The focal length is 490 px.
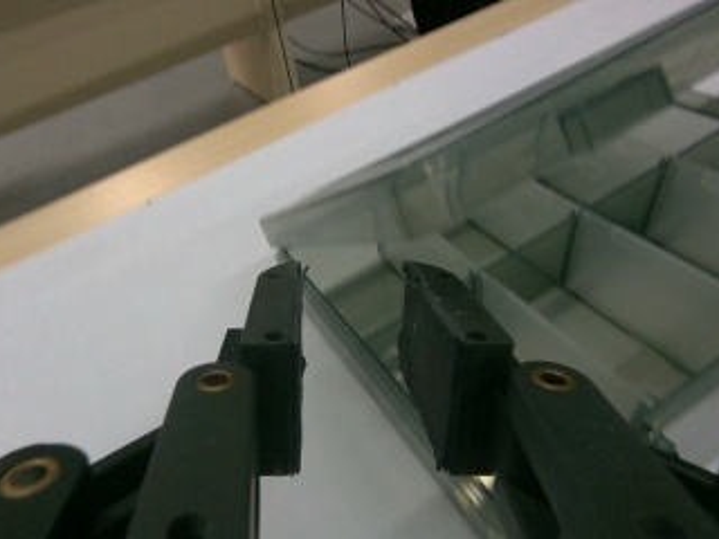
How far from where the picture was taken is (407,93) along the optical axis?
1.198 feet

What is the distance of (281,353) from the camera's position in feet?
0.252

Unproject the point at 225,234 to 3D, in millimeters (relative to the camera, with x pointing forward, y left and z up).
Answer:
(276, 77, 20)

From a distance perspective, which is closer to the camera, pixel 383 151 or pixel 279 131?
pixel 383 151

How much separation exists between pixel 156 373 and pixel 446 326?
0.173 m

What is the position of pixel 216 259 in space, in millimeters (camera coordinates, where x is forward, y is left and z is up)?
(261, 78, 5)

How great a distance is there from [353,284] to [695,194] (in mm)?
142

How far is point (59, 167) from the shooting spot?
1.809m

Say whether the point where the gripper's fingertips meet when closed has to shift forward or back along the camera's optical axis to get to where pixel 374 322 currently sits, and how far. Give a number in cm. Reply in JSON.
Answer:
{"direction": "forward", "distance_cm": 10.0}

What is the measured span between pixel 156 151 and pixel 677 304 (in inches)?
74.43

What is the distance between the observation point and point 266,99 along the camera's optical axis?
6.355ft

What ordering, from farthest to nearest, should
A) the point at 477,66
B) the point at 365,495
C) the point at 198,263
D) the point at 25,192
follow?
the point at 25,192
the point at 477,66
the point at 198,263
the point at 365,495

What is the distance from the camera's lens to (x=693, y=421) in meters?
0.172

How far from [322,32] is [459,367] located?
2486 mm

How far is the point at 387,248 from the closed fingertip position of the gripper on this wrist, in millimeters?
119

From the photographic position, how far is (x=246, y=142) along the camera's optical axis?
392 mm

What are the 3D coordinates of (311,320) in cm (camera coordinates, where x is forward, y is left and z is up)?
(22.0, 2.2, -2.3)

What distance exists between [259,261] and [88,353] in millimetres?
95

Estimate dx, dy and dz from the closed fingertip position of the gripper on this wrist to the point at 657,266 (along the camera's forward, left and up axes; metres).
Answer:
(0.059, -0.101, 0.009)

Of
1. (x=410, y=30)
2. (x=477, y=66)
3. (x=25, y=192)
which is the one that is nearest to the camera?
(x=477, y=66)

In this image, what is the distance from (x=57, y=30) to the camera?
4.053ft

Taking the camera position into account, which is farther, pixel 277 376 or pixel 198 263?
pixel 198 263

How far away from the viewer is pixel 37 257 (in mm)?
284

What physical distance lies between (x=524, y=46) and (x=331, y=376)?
0.324 metres

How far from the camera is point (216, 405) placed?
63 millimetres

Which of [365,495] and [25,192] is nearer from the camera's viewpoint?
[365,495]

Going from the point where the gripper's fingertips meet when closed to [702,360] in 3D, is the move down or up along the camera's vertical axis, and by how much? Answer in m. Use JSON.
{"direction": "down", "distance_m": 0.023}
